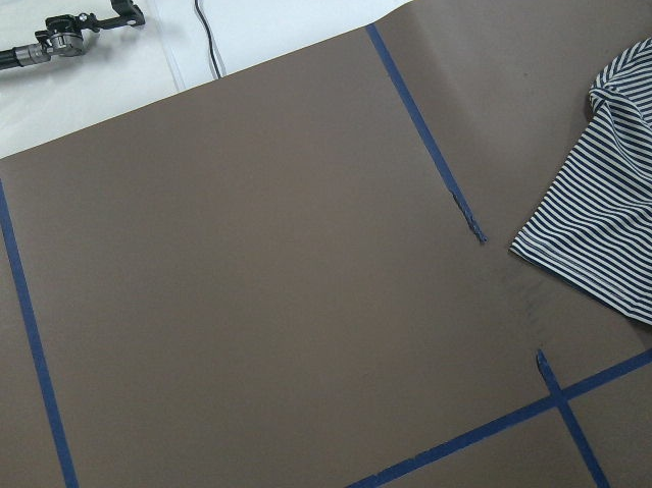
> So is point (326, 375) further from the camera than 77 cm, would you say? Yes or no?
No
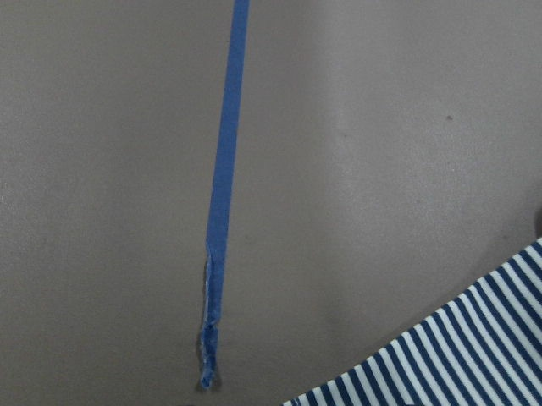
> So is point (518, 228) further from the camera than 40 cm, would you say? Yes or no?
No
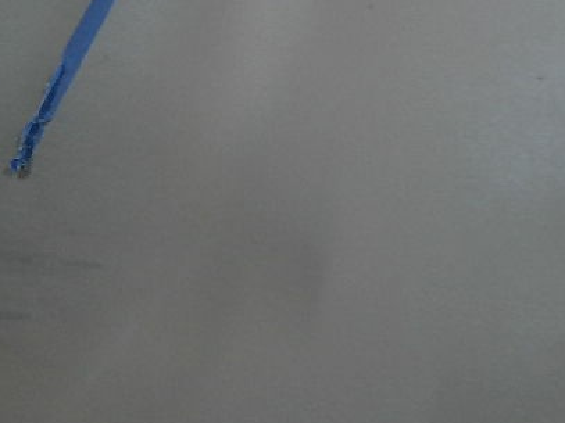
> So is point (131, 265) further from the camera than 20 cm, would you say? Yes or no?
Yes
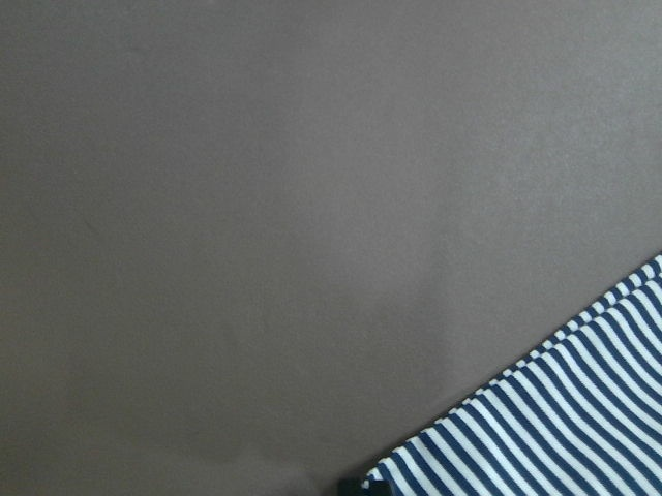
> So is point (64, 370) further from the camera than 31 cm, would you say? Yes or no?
No
